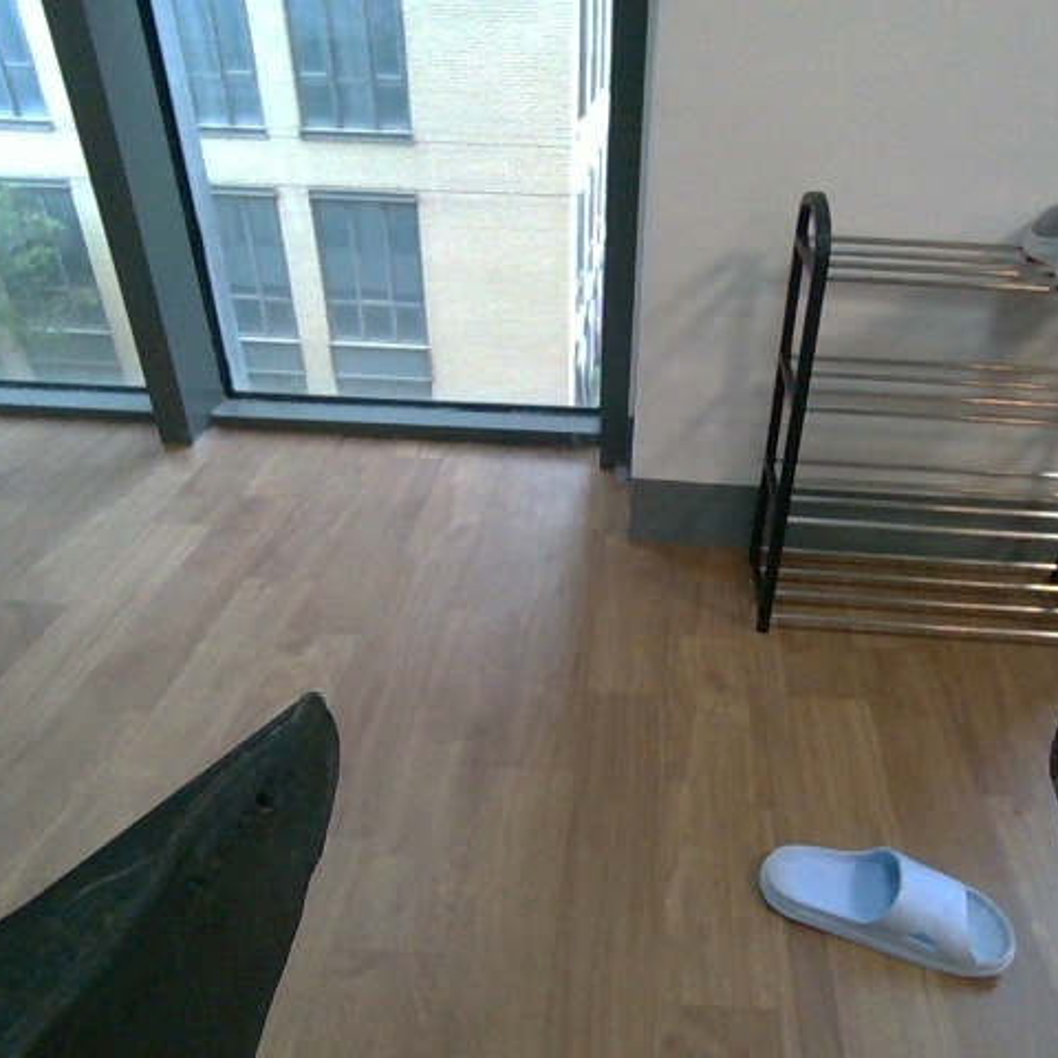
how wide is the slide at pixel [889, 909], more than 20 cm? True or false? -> false
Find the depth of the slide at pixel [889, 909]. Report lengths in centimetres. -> Estimated at 74.7 cm.
